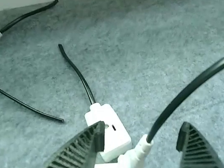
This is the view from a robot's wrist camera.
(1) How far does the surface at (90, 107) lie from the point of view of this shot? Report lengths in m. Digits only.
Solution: 0.195
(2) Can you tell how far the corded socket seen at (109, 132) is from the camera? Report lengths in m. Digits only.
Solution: 0.170
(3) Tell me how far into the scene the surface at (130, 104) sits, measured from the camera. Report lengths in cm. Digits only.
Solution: 20.9
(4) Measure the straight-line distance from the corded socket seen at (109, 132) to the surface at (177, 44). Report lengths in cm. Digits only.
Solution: 16.3
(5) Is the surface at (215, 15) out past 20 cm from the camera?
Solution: yep
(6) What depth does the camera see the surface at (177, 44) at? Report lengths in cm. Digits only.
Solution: 26.1
